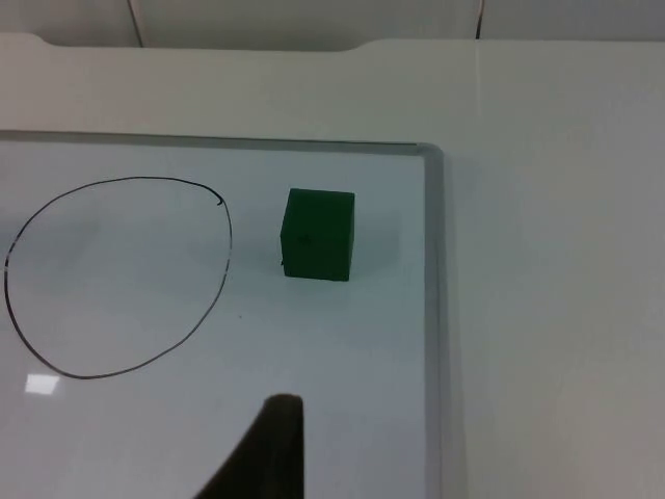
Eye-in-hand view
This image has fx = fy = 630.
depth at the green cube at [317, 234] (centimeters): 44.9
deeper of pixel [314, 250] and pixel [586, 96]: pixel [586, 96]
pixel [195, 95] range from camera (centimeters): 66.4
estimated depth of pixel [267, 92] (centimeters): 66.3
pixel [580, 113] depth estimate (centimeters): 61.9
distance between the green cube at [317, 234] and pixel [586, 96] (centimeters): 35.7
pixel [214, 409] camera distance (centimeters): 41.8
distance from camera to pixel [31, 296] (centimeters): 48.7
